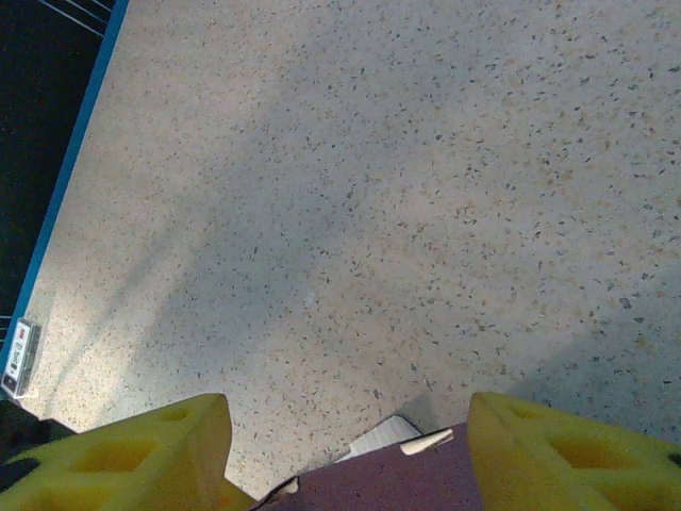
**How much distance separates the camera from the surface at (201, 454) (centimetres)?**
7.7 cm

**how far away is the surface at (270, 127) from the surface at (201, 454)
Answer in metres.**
0.276 m

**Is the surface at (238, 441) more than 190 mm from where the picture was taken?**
yes

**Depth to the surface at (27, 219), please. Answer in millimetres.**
589 mm

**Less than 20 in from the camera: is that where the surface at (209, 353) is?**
yes

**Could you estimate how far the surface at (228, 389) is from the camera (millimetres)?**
292 mm

